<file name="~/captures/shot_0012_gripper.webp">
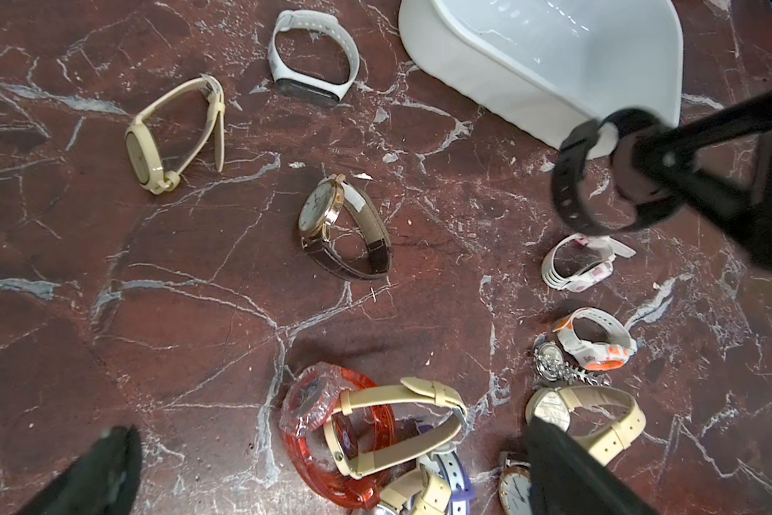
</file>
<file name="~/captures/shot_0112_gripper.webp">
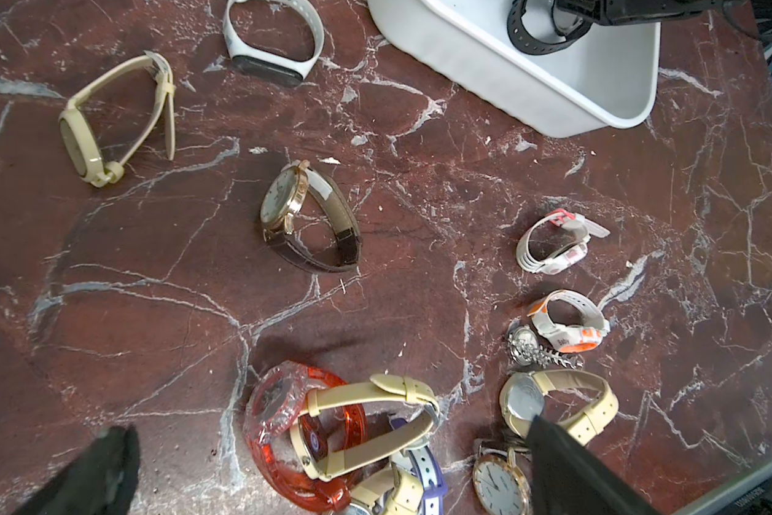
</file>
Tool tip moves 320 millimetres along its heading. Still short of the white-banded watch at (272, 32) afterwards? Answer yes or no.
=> No
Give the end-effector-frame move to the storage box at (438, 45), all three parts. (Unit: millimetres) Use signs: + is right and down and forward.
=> (74, -53, 241)
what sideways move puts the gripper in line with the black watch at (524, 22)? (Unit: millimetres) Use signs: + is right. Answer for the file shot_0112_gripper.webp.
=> 171
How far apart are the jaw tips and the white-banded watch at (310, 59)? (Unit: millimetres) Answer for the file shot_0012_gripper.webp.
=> 261
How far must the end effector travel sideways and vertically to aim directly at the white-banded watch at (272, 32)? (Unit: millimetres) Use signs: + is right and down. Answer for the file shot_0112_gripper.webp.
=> (-40, -61)
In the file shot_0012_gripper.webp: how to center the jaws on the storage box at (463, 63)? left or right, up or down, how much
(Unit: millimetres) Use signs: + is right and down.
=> (97, -40)
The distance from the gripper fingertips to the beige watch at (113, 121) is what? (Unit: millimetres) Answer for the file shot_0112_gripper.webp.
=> 211
